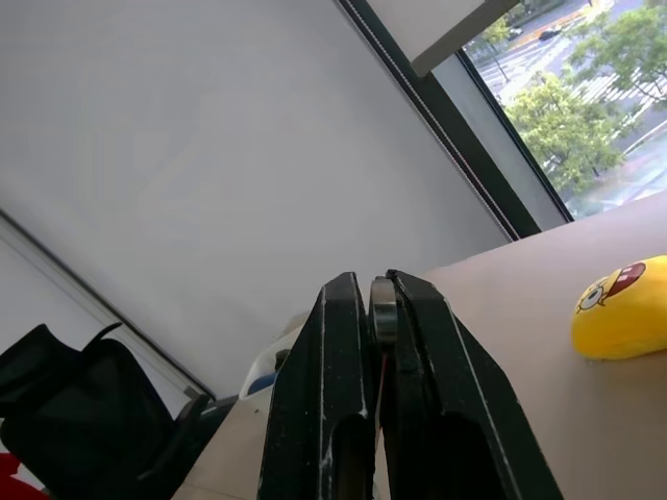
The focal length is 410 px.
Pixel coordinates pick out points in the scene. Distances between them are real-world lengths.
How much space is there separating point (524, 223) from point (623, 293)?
0.55m

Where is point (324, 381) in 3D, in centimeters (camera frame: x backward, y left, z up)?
(-6.2, 0.1, -2.0)

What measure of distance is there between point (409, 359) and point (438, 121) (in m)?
0.79

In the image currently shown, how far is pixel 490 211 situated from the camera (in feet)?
2.75

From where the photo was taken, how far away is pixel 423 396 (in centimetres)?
6.3

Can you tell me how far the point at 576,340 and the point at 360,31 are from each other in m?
0.70

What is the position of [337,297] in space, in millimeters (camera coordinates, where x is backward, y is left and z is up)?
(-80, -2, -9)

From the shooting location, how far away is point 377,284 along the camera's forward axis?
8.5cm

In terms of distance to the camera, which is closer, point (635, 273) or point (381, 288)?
point (381, 288)

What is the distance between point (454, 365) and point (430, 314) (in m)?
0.01

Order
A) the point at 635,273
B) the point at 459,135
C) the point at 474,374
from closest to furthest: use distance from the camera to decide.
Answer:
the point at 474,374 → the point at 635,273 → the point at 459,135

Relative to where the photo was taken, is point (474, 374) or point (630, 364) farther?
point (630, 364)

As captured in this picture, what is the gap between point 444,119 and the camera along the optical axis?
78.1 centimetres

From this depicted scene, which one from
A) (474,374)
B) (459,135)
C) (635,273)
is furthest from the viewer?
(459,135)

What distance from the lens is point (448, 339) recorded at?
0.227 feet

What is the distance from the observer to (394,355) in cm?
6.9

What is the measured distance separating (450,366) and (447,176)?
0.87 m

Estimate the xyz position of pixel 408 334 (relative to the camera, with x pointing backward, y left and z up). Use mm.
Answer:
(-72, -14, -15)

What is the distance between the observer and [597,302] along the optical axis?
1.037 ft

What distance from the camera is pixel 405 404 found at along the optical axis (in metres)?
0.06

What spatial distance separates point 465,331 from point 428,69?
742mm

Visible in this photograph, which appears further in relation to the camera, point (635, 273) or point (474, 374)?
point (635, 273)

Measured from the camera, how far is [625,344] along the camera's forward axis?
305mm
